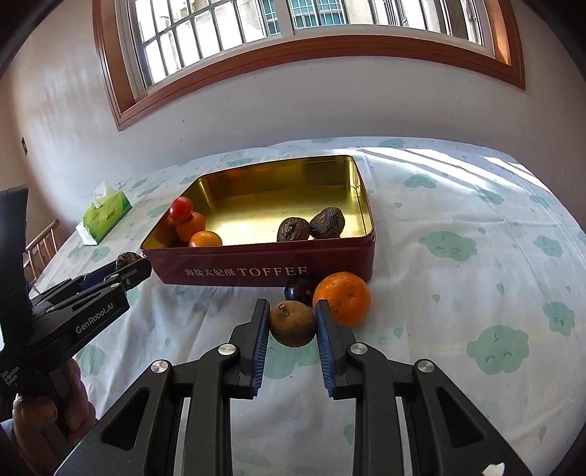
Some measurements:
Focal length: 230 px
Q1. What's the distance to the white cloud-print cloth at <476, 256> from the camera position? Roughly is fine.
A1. 17 centimeters

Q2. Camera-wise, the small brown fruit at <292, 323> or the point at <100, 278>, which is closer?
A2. The small brown fruit at <292, 323>

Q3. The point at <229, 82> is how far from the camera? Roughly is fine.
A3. 52 centimeters

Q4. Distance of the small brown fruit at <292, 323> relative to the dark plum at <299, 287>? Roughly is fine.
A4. 7 centimeters

